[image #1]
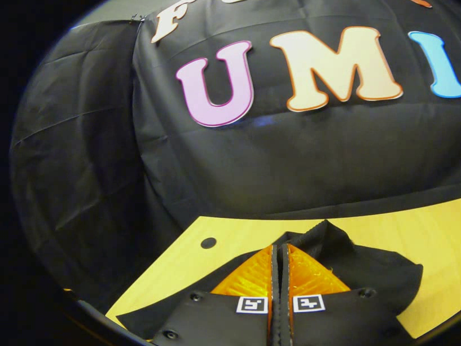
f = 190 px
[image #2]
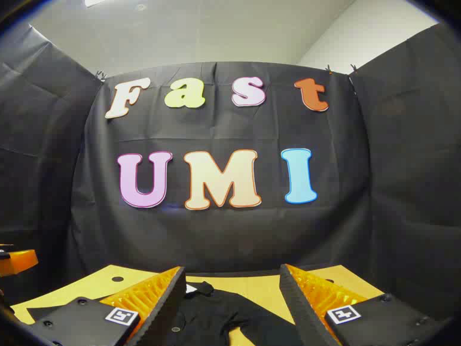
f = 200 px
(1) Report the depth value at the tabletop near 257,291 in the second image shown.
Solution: 21.9 inches
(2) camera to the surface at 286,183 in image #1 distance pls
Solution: 22.7 inches
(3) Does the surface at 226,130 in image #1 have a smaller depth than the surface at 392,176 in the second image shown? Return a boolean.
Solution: true
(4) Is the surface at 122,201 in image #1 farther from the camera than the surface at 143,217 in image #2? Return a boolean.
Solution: false
